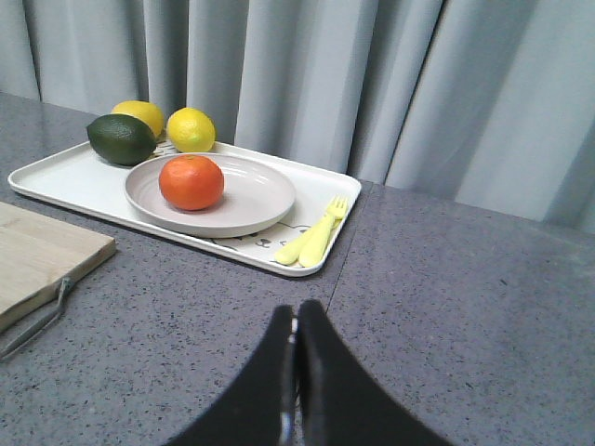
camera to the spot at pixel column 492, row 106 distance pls 0.59 metres
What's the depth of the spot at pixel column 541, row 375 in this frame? 0.36 metres
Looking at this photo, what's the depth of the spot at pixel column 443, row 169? 0.64 metres
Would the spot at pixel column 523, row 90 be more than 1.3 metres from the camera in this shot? no
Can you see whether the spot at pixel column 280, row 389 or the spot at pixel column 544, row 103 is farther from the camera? the spot at pixel column 544, row 103
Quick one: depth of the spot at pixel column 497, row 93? 0.58 metres
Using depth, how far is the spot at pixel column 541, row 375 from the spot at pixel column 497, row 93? 0.36 metres
